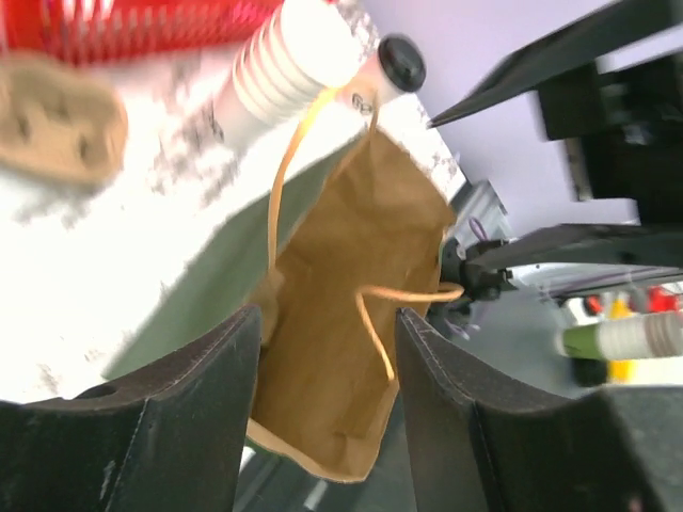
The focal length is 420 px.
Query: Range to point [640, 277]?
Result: Its depth is about 82.3 cm.
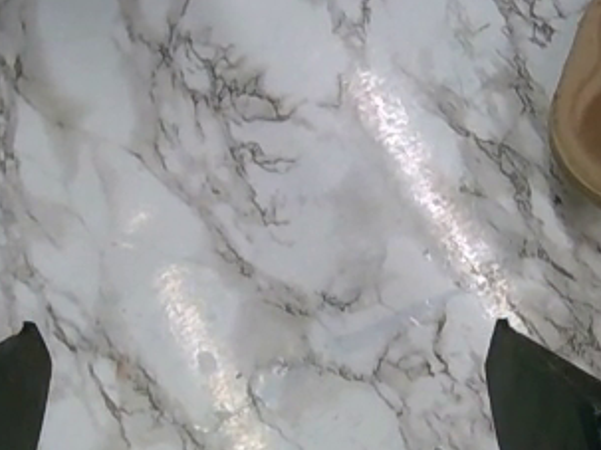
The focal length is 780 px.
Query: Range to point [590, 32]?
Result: Its depth is about 31.2 cm.
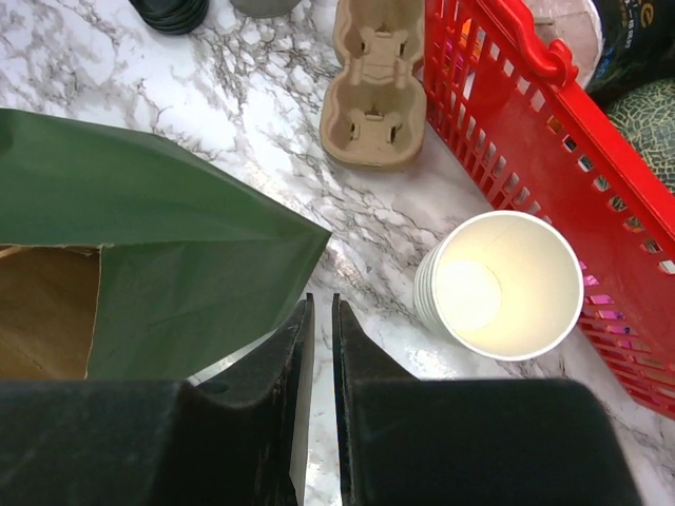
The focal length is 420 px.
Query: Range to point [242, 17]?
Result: Its depth is about 52.1 cm.
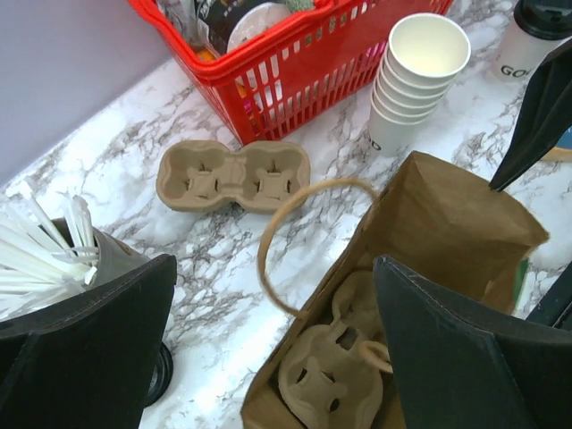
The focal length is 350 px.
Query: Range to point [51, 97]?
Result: Its depth is about 54.5 cm.
